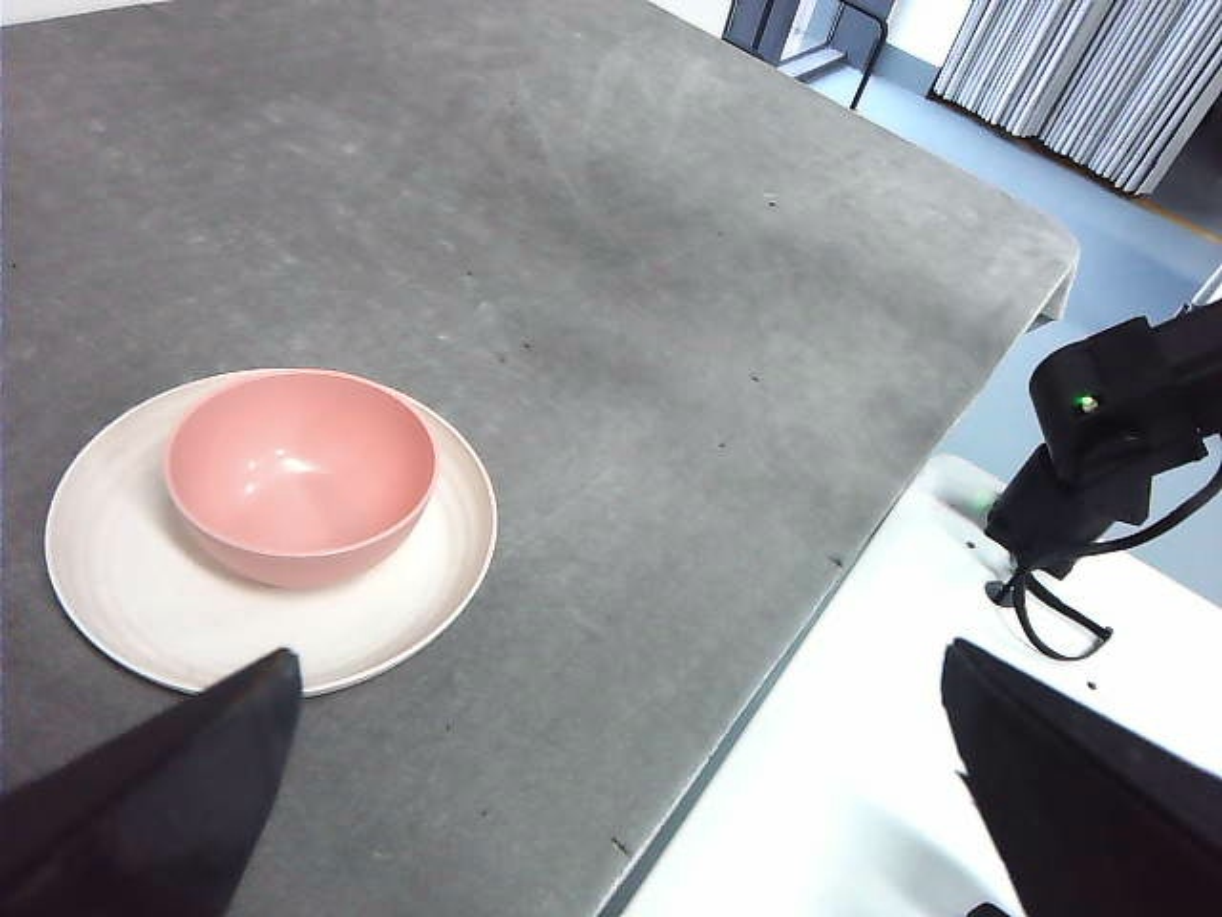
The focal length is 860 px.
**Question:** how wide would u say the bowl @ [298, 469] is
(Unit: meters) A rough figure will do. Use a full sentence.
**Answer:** The breadth of the bowl @ [298, 469] is about 0.12 m.

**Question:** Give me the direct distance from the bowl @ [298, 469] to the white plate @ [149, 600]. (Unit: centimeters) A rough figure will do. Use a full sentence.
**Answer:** The bowl @ [298, 469] and the white plate @ [149, 600] sit about 10 cm from each other.

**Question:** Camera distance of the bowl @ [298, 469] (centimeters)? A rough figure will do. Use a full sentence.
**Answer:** The bowl @ [298, 469] is at a depth of 47 cm.

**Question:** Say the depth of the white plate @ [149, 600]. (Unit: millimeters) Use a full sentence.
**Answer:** The range from the camera to the white plate @ [149, 600] is 401 mm.

